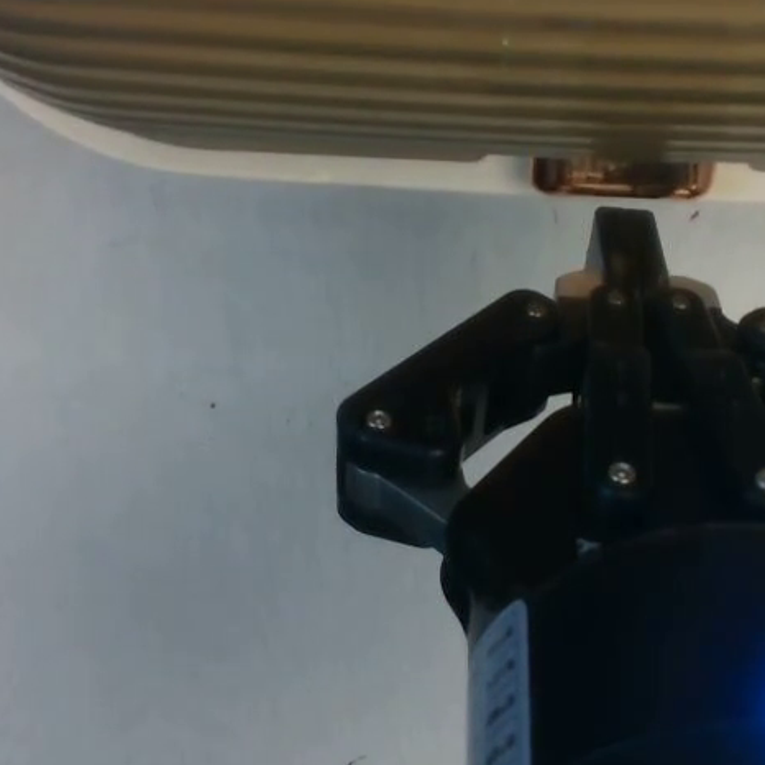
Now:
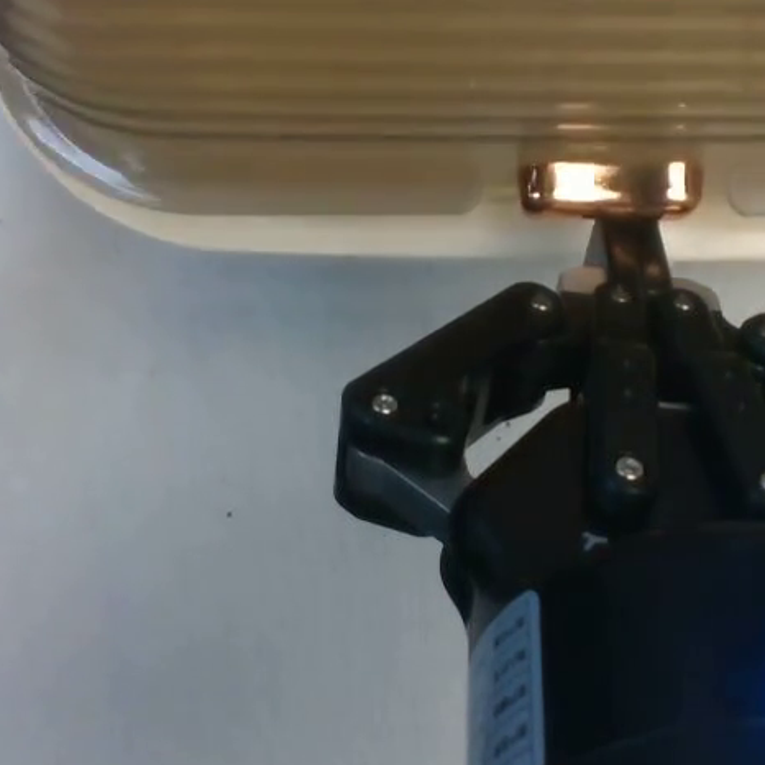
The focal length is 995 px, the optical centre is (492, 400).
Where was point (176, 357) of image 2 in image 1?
[134, 230]
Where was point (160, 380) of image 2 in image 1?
[118, 256]
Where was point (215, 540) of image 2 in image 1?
[194, 435]
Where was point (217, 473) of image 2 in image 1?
[191, 362]
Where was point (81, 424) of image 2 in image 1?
[32, 306]
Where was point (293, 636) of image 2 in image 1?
[284, 534]
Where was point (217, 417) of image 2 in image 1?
[187, 300]
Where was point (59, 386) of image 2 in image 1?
[4, 263]
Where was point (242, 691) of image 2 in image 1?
[232, 590]
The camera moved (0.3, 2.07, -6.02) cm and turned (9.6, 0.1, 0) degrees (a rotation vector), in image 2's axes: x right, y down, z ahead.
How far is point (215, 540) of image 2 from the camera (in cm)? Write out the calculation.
Same point in image 1: (194, 435)
Lens distortion: small
Without the rotation = (194, 435) rotated by (-9.6, -0.1, 0) degrees = (186, 605)
Disparity in y = 605 - 540 = 65 px
Pixels from centre = 605 - 400 = 205 px
Depth = (focal length * move down - pixels from centre * move ahead) / disparity = (995 * 2.07 - 205 * (-6.02)) / 65 = (2059.65 - (-1234.1)) / 65 = 3293.75 / 65 = 50.7 cm
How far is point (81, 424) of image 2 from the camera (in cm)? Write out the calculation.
Same point in image 1: (32, 306)
Lens distortion: small
Without the rotation = (32, 306) rotated by (-9.6, -0.1, 0) degrees = (31, 473)
Disparity in x = 31 - 81 = -50 px
Pixels from centre = 31 - 492 = -461 px
Depth = (focal length * move right - pixels from centre * move ahead) / disparity = (995 * 0.3 - (-461) * (-6.02)) / (-50) = (298.5 - 2775.22) / (-50) = -2476.72 / (-50) = 49.5 cm
